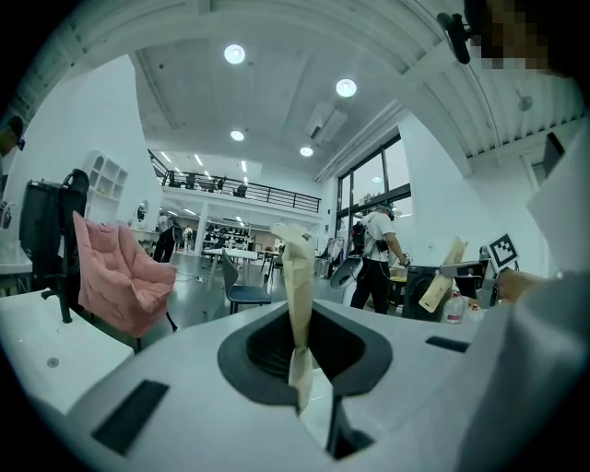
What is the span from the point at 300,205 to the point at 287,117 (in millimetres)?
3768

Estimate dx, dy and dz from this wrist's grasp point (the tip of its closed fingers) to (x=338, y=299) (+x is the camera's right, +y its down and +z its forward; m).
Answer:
(0.833, 1.270, 2.464)

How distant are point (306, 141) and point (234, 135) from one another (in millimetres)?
2926

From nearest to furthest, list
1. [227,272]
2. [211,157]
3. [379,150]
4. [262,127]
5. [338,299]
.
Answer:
[227,272]
[338,299]
[379,150]
[262,127]
[211,157]

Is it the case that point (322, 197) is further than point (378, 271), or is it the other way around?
point (322, 197)

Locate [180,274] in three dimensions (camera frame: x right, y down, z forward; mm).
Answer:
(-2466, 869, 2374)

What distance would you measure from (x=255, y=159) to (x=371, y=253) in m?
6.47

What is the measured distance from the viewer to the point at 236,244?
568.9 cm

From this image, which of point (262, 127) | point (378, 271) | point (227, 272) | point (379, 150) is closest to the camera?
point (227, 272)

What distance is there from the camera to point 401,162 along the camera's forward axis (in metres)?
3.02

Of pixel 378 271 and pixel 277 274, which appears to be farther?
pixel 277 274

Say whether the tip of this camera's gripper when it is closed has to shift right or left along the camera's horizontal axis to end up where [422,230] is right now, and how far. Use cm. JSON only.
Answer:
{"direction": "right", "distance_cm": 243.5}

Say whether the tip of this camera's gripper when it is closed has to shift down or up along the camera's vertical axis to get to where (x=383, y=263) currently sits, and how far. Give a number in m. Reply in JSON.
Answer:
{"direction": "down", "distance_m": 0.275}

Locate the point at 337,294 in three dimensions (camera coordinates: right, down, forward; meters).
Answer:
(0.907, 1.356, 2.862)

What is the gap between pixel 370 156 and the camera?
13.661ft

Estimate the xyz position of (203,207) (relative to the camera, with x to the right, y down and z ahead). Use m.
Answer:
(-3.884, -1.059, 5.100)

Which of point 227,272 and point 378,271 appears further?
point 378,271

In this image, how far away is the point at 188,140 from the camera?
4.78 meters

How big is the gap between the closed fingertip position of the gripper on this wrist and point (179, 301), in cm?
209.9

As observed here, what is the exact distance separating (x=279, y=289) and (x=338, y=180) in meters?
5.33

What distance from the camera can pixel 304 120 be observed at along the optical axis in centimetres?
438.9

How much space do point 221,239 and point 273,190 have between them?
11.293ft

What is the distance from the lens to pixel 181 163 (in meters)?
5.61

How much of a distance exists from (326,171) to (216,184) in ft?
16.58

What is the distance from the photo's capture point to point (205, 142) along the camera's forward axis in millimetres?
5061

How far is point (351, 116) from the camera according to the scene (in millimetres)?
3702

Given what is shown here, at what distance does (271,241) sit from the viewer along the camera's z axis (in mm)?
7044
